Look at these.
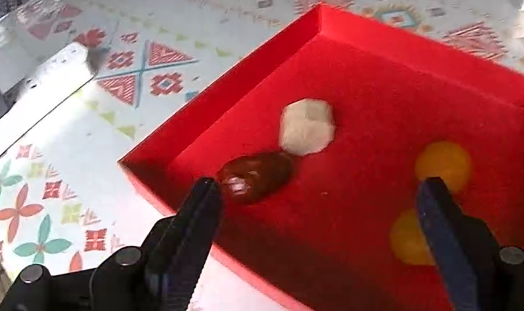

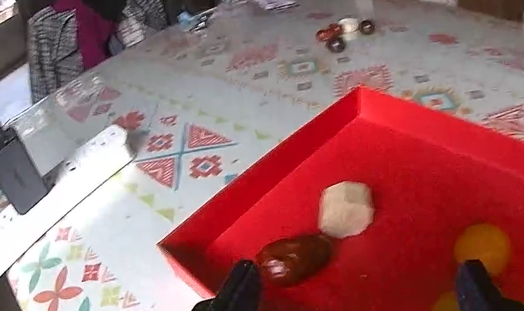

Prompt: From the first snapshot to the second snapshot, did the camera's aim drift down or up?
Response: up

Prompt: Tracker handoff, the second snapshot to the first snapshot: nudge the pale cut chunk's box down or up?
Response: up

